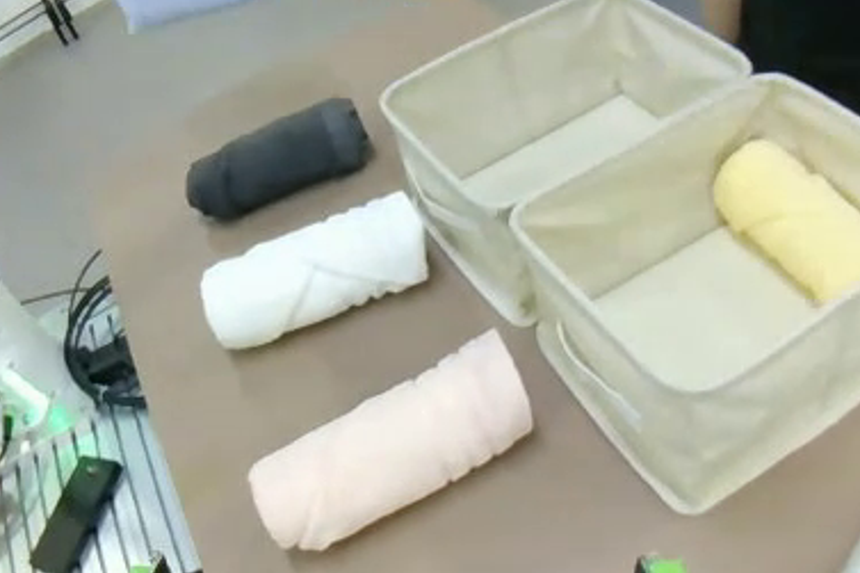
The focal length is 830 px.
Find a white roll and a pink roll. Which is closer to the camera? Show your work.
White roll: pixel (357, 256), depth ≈ 73.1 cm
Pink roll: pixel (418, 437), depth ≈ 59.0 cm
Compare the depths: 59.0 < 73.1
Answer: pink roll
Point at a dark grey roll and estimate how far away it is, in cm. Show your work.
Position in the image: (311, 147)
Endpoints: (187, 198), (362, 126)
Span in the image = √((362 - 187)² + (198 - 126)²) = 189 px
Real span ≈ 20.8 cm
Depth = focal length × real span / span in the image = 830 × 20.8 / 189 = 91.3 cm
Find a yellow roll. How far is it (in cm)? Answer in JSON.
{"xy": [774, 204], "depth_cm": 61.6}
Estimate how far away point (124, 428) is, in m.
0.98
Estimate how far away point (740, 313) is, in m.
0.64
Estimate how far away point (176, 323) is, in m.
0.84
